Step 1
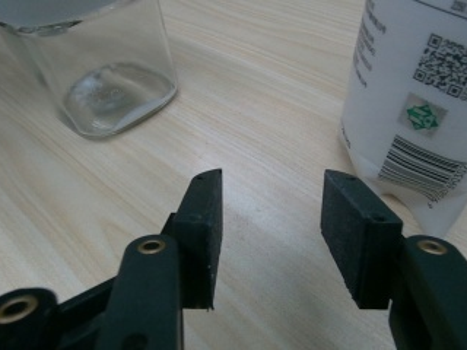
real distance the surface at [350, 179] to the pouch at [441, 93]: 0.037 m
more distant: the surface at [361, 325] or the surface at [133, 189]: the surface at [133, 189]
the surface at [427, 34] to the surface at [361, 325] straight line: 0.100 m
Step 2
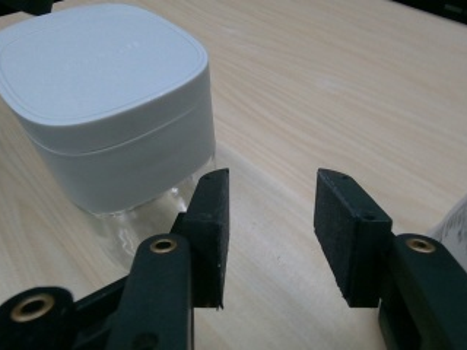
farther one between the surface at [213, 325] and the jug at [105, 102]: the surface at [213, 325]
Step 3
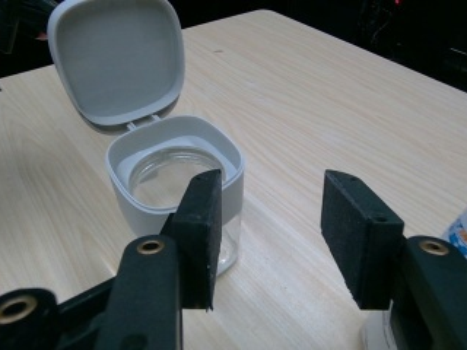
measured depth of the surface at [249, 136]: 0.370 m
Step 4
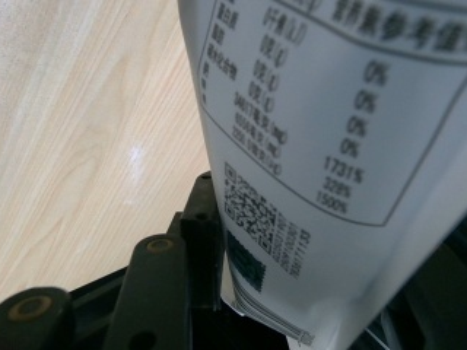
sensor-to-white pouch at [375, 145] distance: 0.045 m
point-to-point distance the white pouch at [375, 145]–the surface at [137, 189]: 0.323 m
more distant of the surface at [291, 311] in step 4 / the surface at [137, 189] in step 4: the surface at [137, 189] in step 4
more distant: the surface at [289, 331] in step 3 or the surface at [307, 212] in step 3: the surface at [307, 212] in step 3
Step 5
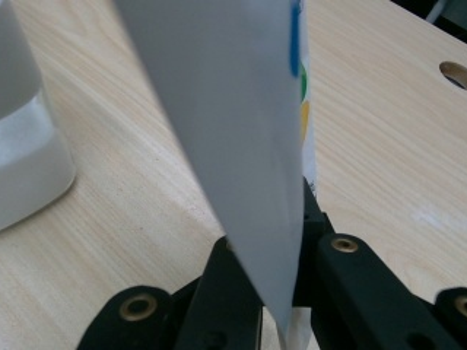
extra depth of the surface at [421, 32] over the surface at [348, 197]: 0.163 m
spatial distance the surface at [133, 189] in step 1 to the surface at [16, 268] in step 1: 0.059 m
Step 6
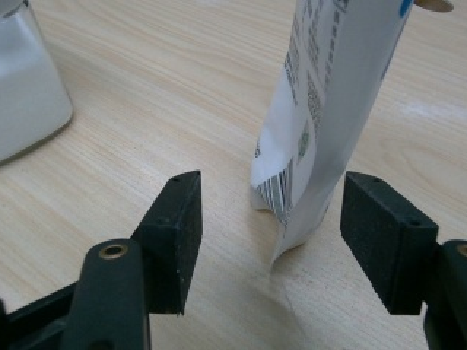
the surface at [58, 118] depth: 0.179 m
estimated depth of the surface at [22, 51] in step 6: 0.148 m
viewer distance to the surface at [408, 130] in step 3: 0.389 m
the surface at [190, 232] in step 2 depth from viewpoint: 0.074 m
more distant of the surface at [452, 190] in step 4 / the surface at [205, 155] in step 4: the surface at [205, 155] in step 4
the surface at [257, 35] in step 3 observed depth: 0.575 m
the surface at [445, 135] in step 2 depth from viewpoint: 0.267 m
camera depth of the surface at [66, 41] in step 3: 0.182 m
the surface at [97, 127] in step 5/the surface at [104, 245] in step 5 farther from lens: the surface at [97, 127] in step 5
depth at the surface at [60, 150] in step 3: 0.345 m
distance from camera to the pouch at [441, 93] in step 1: 0.091 m
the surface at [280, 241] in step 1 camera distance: 0.138 m
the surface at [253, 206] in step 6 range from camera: 0.159 m
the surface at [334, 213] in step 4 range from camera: 0.055 m
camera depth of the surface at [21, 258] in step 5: 0.156 m
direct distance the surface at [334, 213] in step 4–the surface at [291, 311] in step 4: 0.038 m
